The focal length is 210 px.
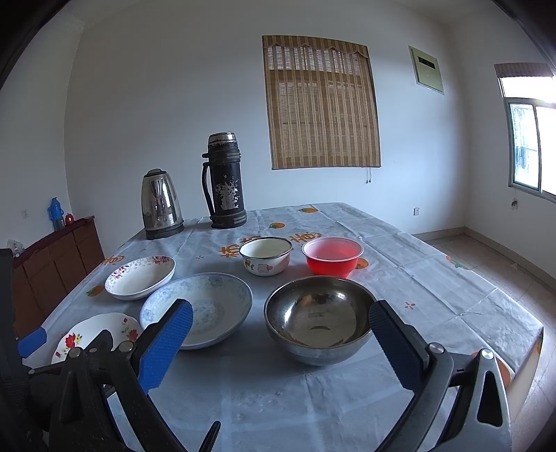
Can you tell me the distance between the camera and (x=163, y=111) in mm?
1586

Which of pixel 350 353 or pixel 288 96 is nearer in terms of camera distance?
pixel 350 353

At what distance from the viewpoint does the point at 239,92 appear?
1648 mm

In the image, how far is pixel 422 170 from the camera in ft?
6.962

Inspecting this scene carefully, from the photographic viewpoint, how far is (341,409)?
0.153 m

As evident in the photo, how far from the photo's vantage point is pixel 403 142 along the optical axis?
198.9cm

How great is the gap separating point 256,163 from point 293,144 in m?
0.407

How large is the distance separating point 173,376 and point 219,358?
65mm

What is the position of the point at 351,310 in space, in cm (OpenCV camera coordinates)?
(8.8, 8.8, 24.3)

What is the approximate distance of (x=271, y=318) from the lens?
231 millimetres

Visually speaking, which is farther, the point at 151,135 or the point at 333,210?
the point at 151,135

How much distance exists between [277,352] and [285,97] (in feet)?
7.034

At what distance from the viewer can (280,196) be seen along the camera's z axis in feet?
6.720

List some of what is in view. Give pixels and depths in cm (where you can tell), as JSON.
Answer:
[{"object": "enamel bowl", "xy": [266, 255]}, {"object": "steel bowl", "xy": [318, 318], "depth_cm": 25.9}, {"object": "plastic bowl", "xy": [332, 255]}, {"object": "table", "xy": [434, 278], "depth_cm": 33.7}, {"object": "flask", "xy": [224, 182], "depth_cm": 68.1}, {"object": "kettle", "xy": [161, 205], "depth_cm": 67.8}]

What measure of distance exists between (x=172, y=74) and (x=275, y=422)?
2494 mm

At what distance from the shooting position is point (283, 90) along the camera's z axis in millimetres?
1718

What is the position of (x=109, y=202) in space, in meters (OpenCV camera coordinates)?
(-1.905, -0.412, 1.793)

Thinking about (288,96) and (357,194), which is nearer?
(288,96)
